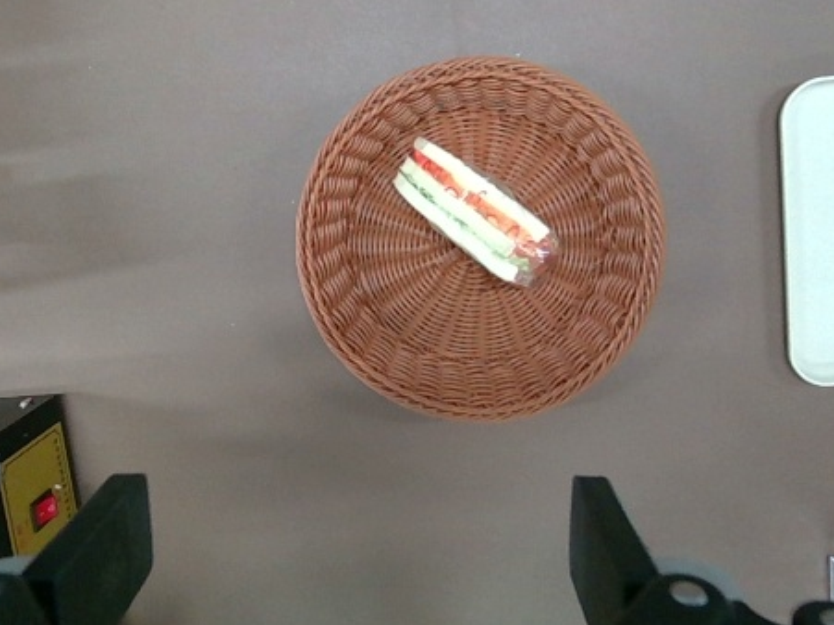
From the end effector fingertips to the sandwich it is 374 mm.
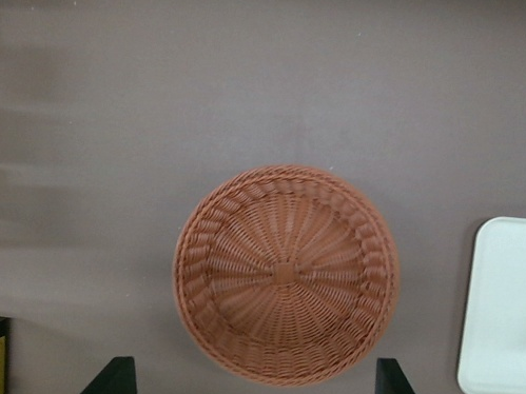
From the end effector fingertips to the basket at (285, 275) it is 408 mm.
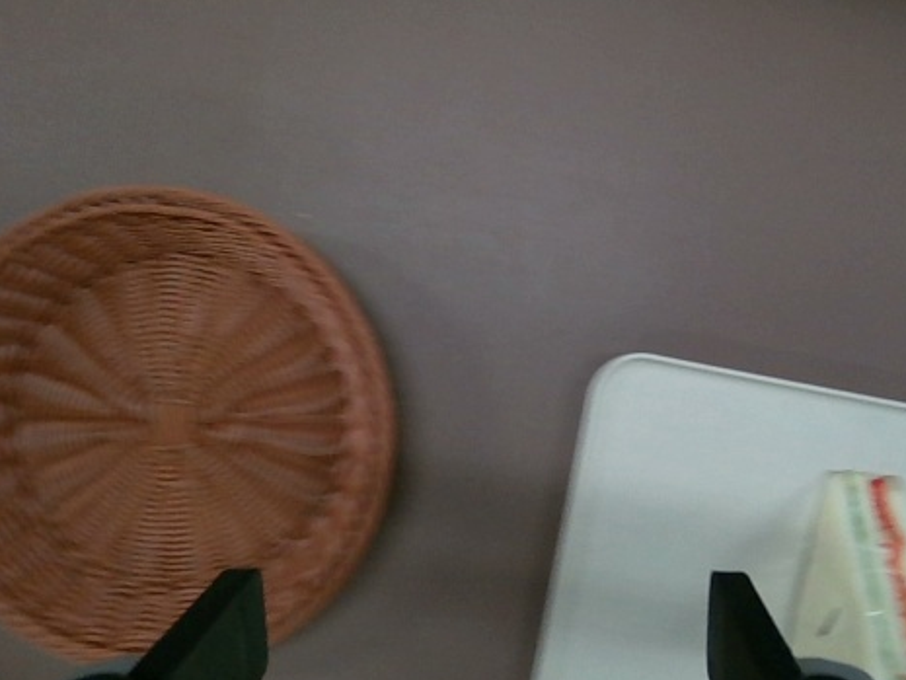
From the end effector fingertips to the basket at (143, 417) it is 414 mm.
